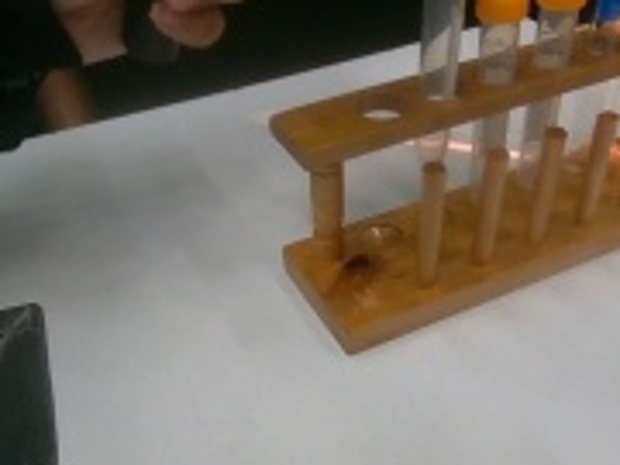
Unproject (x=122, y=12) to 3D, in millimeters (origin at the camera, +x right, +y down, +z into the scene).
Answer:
(-79, -92, 327)

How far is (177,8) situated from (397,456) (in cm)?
19.4

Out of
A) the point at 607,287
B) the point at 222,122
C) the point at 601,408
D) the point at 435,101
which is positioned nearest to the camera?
the point at 601,408

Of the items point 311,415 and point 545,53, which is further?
point 545,53

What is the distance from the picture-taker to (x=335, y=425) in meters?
0.288

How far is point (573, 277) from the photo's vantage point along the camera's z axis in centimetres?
35.0

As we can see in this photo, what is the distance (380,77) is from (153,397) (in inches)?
12.12

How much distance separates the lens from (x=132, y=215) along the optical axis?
413 millimetres

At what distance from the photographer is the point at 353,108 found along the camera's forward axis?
315mm

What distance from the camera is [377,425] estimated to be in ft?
0.941

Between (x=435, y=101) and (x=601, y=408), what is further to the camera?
(x=435, y=101)

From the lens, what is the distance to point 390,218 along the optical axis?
370mm

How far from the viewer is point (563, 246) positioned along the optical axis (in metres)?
0.346

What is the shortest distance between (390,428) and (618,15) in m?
0.211

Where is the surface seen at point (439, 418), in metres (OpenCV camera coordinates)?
(0.051, 0.073, 0.287)

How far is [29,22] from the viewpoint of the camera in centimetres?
31.0

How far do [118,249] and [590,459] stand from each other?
0.806ft

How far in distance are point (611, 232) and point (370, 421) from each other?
157 mm

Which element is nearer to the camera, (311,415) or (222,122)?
(311,415)

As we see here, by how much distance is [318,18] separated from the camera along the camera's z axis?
1.043 metres

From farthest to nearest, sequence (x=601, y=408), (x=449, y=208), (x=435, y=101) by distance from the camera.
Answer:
(x=449, y=208) → (x=435, y=101) → (x=601, y=408)

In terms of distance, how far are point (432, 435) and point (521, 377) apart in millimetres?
49

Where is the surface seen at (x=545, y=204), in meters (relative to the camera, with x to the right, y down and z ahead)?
(0.106, -0.012, 0.333)
